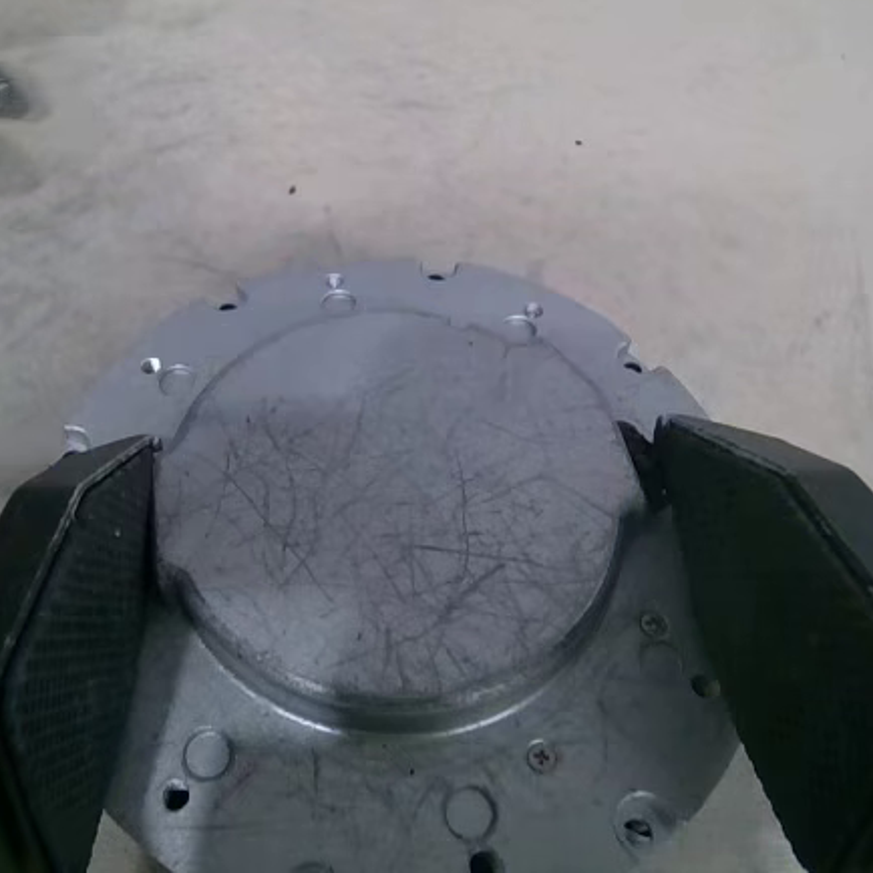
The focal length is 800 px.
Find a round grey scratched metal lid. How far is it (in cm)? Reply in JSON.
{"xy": [423, 656], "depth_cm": 8.1}
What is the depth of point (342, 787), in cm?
7.7
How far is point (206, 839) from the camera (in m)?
0.07
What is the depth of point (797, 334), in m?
0.16
